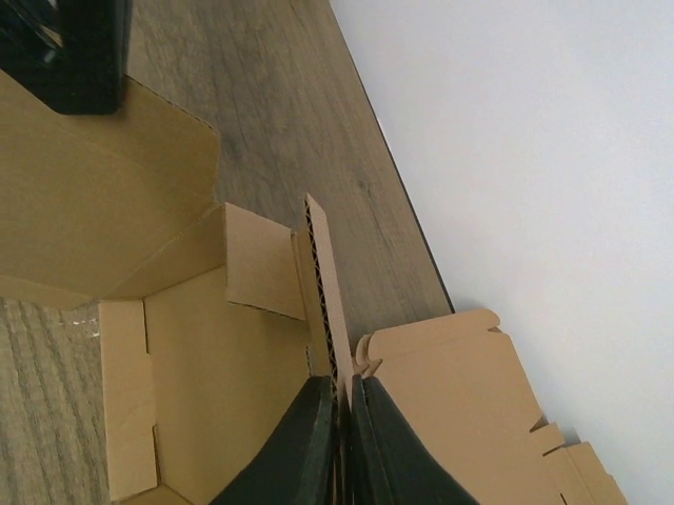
The box floor near (216,389) further away than pixel (608,318)?
Answer: no
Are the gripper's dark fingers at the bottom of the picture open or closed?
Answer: The gripper is closed, or nearly so, around the edge of a thin panel.
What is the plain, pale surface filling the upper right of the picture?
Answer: a white wall
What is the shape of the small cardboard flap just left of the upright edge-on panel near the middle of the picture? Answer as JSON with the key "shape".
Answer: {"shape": "four-sided"}
